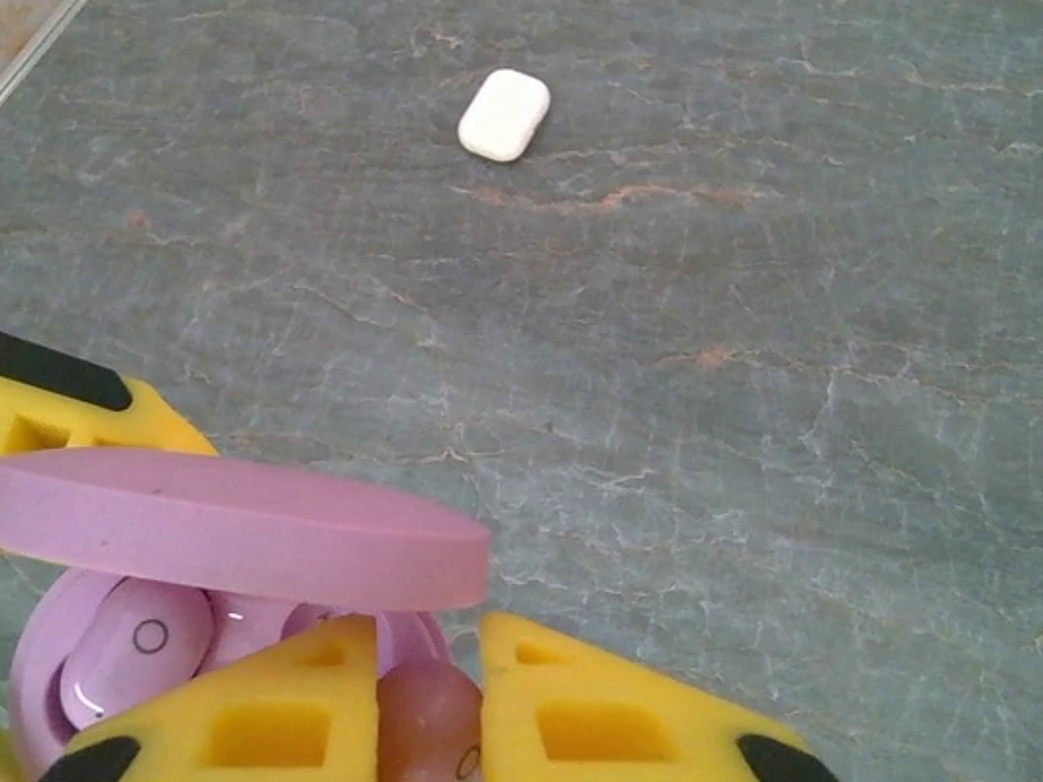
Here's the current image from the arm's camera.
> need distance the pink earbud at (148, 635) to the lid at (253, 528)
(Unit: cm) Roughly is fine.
Around 3 cm.
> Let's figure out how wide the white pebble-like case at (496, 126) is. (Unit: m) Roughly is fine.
That'd be about 0.04 m.
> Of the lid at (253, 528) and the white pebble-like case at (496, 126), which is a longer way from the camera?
The white pebble-like case, it's more distant.
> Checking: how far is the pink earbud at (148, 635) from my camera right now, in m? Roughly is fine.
I'd estimate 0.10 m.
